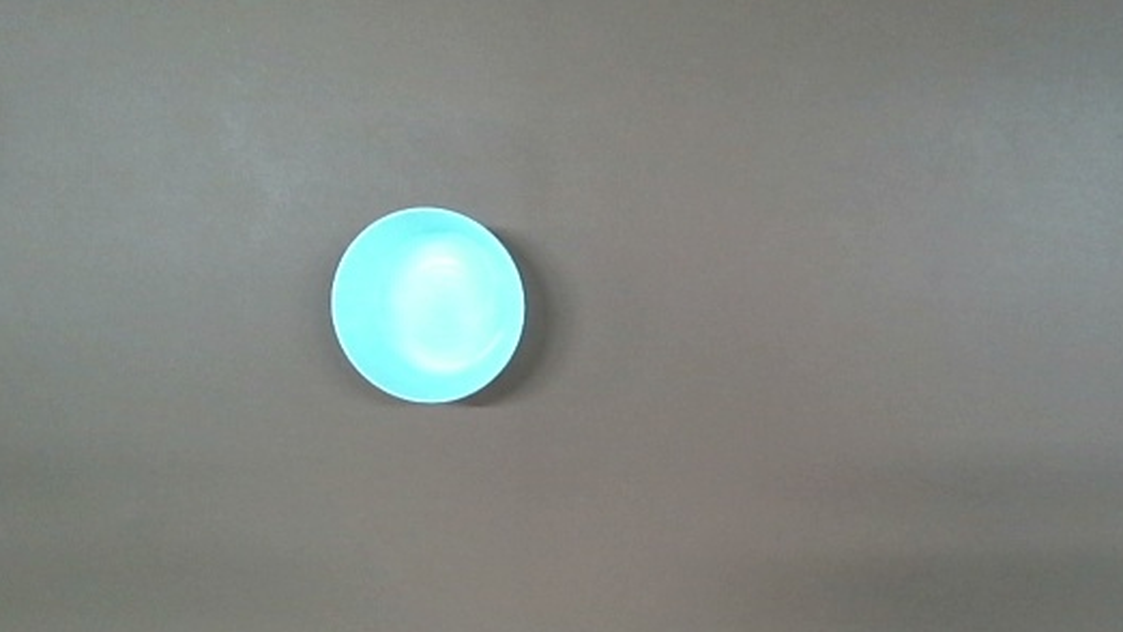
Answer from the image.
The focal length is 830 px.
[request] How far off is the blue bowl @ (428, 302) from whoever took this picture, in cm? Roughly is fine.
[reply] It's roughly 55 cm from the lens.
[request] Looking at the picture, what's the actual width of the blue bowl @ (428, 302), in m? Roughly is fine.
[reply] It's about 0.12 m across.
